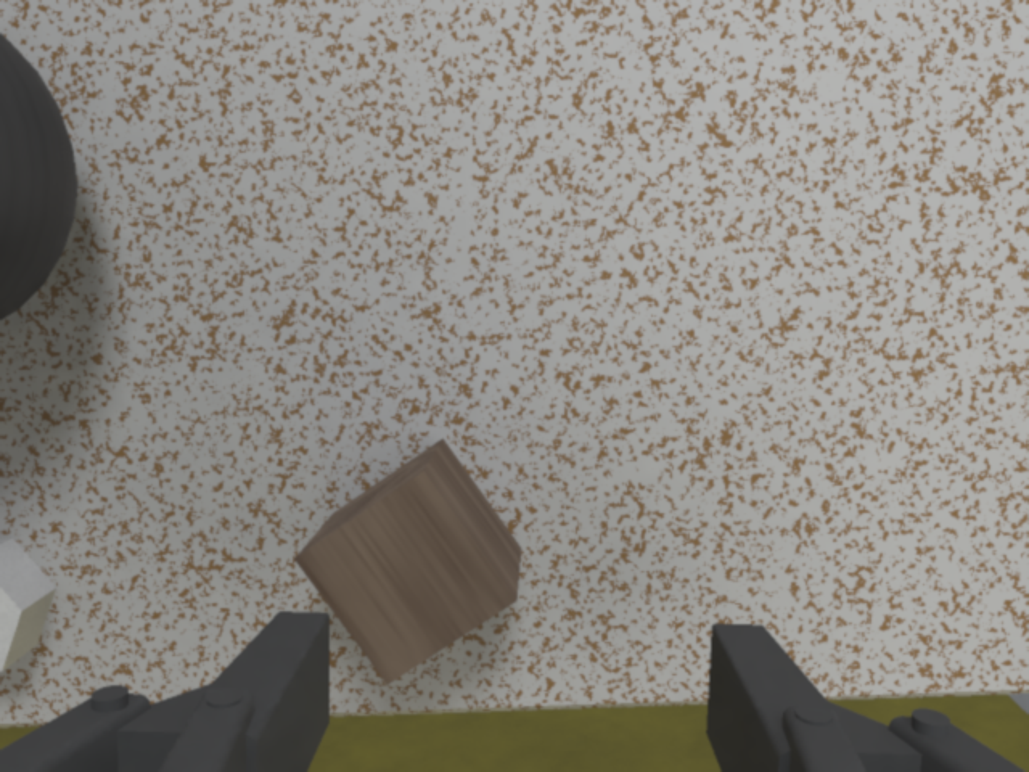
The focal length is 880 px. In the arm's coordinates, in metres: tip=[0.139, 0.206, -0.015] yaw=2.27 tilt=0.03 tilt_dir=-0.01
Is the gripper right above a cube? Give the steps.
Cube: pixel (414, 562)
Where the gripper would land: (525, 583)
Offset right in the picture ≈ -0.020 m
Offset up in the picture ≈ 0.015 m
Picture right, in the arm's axes = (cos(yaw), sin(yaw)) = (cos(2.27), sin(2.27)) = (-0.644, 0.765)
Picture up, in the arm's axes = (-sin(yaw), cos(yaw)) = (-0.765, -0.644)
Move = offset right × picture right + offset up × picture up = -0.020 × (-0.644, 0.765) + 0.015 × (-0.765, -0.644) = (0.001, -0.025) m
Goal = tip + move = (0.139, 0.206) + (0.001, -0.025) = (0.140, 0.181) m
Length of the move = √(0.001² + (-0.025)²) = 0.025 m
Lined up (within 0.02 m)? 0.025 ≥ 0.02, so no
